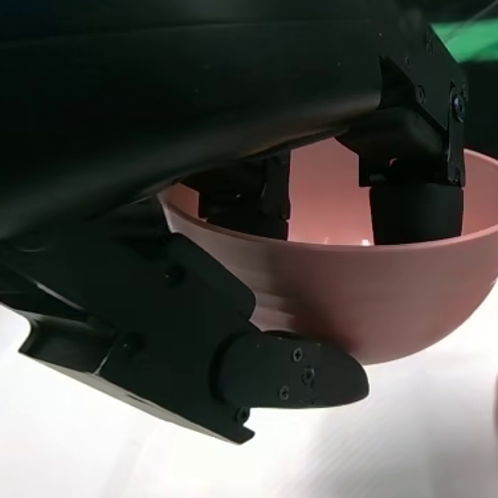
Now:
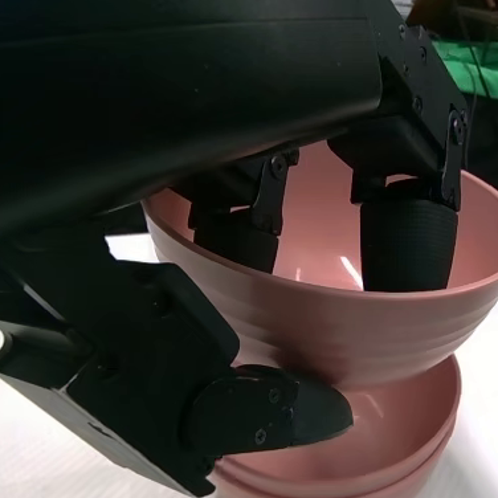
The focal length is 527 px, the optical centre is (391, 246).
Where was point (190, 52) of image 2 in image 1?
on the gripper
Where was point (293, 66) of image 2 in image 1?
on the gripper
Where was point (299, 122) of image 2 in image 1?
on the gripper
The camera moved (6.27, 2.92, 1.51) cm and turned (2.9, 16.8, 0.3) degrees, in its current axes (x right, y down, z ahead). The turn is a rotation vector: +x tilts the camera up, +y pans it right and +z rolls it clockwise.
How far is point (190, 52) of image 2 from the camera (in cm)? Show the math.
In image 1: it moves with the camera, so can't triangulate
Estimated depth: about 6.0 cm
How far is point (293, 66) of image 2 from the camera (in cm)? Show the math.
In image 1: it moves with the camera, so can't triangulate
Estimated depth: about 7.2 cm
